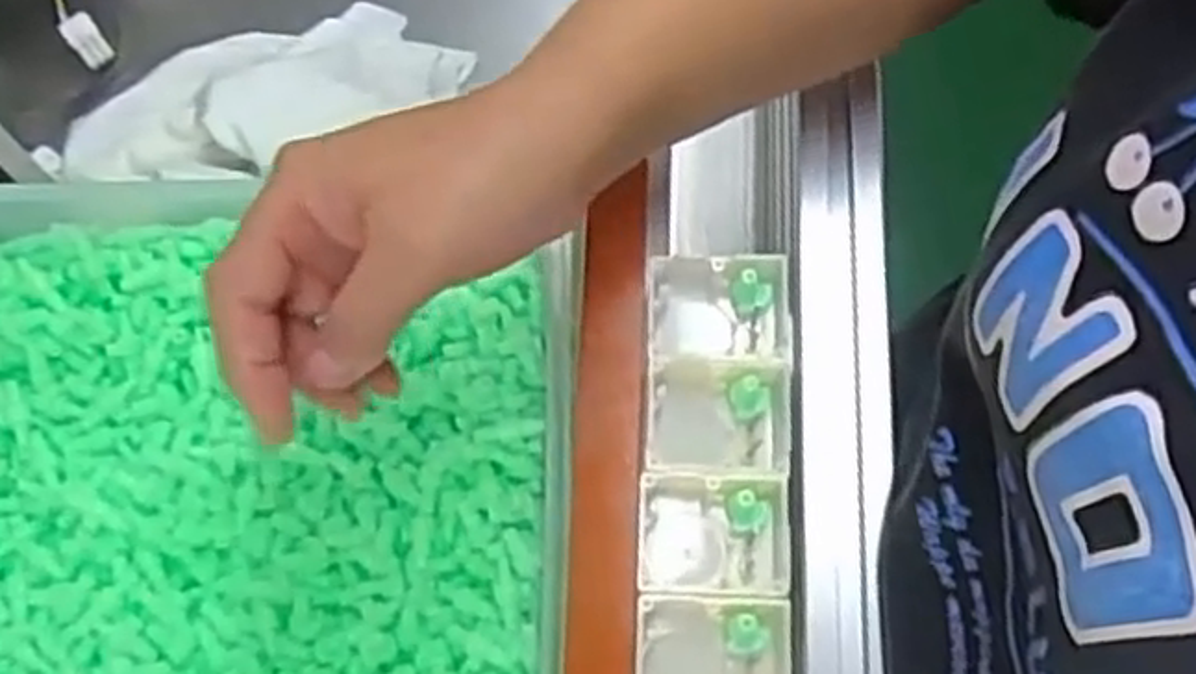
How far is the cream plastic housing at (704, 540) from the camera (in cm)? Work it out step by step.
Endpoints: (639, 533), (789, 533)
Actual size ≈ 4.4 cm
Size in pixels = 789 - 639 = 150 px
Focal length ≈ 1190 px
Depth = focal length · actual size / size in pixels = 1190 · 4.4 / 150 = 34.9 cm
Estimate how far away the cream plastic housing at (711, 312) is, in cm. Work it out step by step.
Endpoints: (649, 306), (788, 306)
Actual size ≈ 4.5 cm
Size in pixels = 788 - 649 = 139 px
Depth = focal length · actual size / size in pixels = 1190 · 4.5 / 139 = 38.5 cm
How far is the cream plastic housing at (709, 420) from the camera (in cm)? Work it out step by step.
Endpoints: (647, 414), (789, 414)
Actual size ≈ 4.4 cm
Size in pixels = 789 - 647 = 142 px
Depth = focal length · actual size / size in pixels = 1190 · 4.4 / 142 = 36.9 cm
